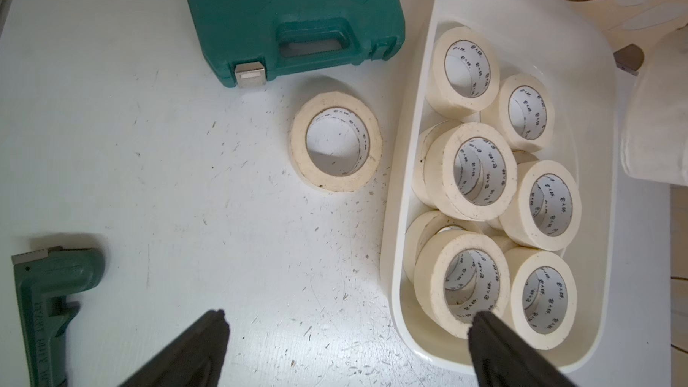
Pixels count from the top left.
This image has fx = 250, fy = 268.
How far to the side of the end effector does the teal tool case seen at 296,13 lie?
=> 5.9 cm to the left
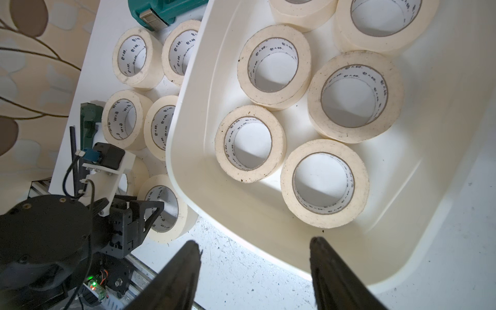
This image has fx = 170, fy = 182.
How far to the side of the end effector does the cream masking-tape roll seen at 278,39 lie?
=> 4.1 cm to the right
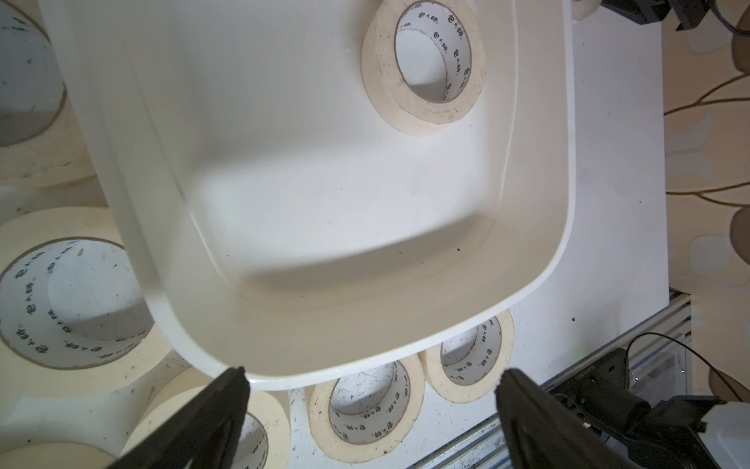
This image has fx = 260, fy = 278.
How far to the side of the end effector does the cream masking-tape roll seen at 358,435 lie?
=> 1.5 cm to the left
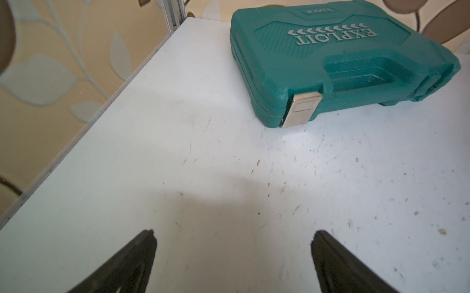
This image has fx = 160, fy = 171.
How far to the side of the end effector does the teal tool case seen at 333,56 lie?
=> 11.4 cm to the right
